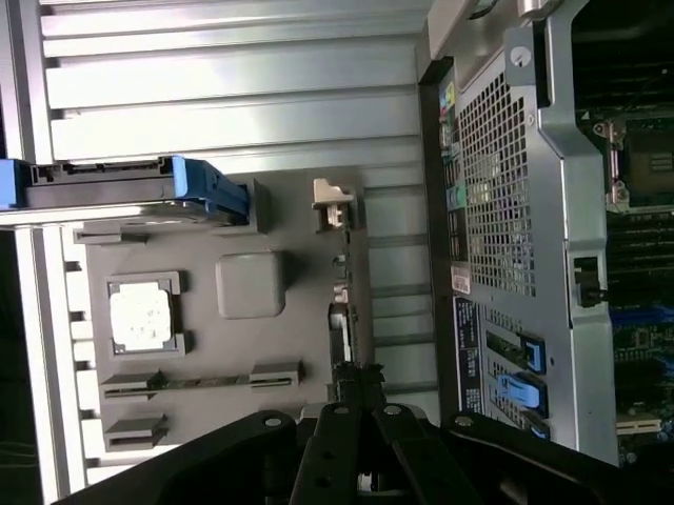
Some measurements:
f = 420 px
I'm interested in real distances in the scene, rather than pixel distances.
As the crow flies, the spot at (275,346) to the spot at (343,243) is 120 mm.
Relative to the camera, the spot at (647,344) sits at a depth of 318 mm.
The photo places the spot at (555,476) at a depth of 82 mm.
